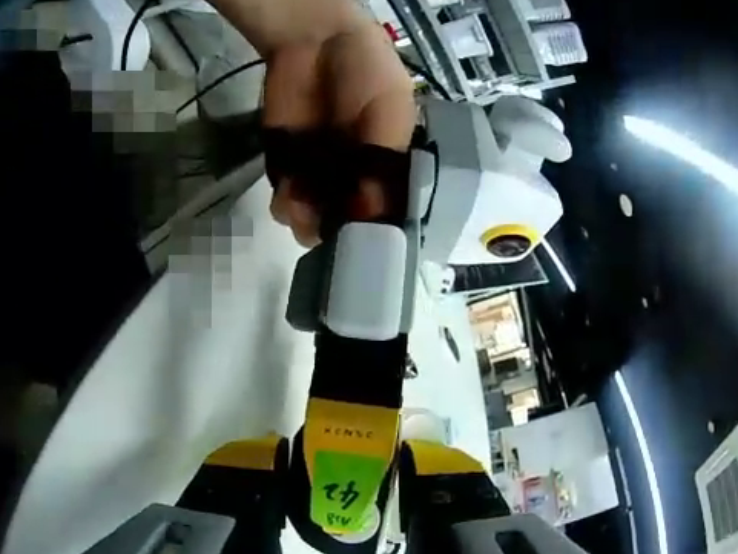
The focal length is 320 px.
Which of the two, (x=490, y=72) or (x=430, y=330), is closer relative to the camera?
(x=430, y=330)

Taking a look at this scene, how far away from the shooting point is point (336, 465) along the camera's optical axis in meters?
0.08

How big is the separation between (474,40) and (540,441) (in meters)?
4.81

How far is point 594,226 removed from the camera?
3.29 meters

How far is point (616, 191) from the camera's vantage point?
8.508ft

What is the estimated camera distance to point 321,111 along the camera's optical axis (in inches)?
4.84

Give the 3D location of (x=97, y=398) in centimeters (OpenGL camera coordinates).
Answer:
(-8.2, -3.6, -6.7)

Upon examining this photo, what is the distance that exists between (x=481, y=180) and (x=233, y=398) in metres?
0.13

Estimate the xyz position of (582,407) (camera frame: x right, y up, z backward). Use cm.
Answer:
(331.6, -195.4, -390.4)

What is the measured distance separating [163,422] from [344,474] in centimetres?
6.4

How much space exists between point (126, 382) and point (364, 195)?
9.9cm

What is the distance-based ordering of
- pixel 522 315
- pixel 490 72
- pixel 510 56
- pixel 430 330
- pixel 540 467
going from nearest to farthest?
pixel 430 330, pixel 510 56, pixel 490 72, pixel 540 467, pixel 522 315

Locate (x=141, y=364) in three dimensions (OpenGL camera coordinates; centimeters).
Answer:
(-7.7, -2.9, -8.7)

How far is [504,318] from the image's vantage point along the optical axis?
567.7 cm

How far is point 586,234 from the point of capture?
3542 mm

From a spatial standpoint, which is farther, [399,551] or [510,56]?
[510,56]

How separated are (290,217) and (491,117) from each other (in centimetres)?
10.3

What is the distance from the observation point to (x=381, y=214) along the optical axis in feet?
0.32

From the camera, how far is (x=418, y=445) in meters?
0.10

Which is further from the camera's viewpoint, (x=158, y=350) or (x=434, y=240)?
(x=434, y=240)

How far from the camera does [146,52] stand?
8.18 inches

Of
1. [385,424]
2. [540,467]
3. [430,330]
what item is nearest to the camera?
[385,424]

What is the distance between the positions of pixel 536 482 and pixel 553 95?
4.46m
